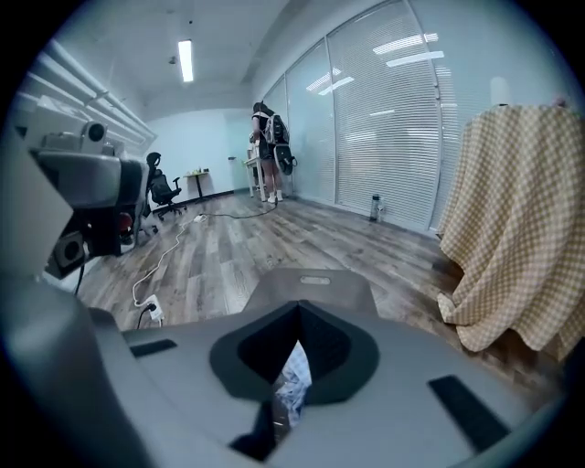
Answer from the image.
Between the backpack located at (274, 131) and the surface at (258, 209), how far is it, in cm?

113 centimetres

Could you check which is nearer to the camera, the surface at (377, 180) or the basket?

Not visible

